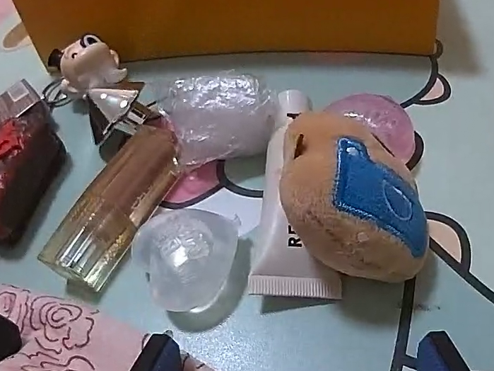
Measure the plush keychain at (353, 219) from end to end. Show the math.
Real size ≈ 4.3 cm
Edges: (347, 274), (364, 125)
Size in the image = √((364 - 347)² + (274 - 125)²) = 150 px
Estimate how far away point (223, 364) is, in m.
0.13
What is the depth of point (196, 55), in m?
0.22
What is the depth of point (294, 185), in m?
0.11
